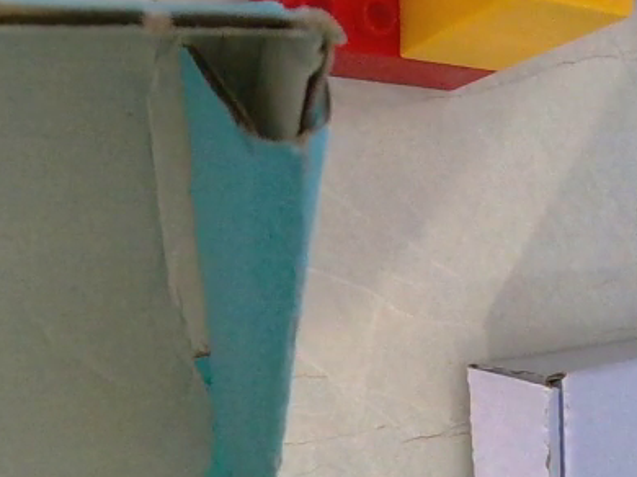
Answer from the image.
Please report the distance between the lens and the spot at pixel <546, 185>. (in inches)
8.4

How much greater is the camera distance to the spot at pixel <446, 373> than to the spot at pixel <105, 138> (inches)?
2.4

So how far away from us is the spot at pixel <498, 36> in this picture (inches)?
6.1

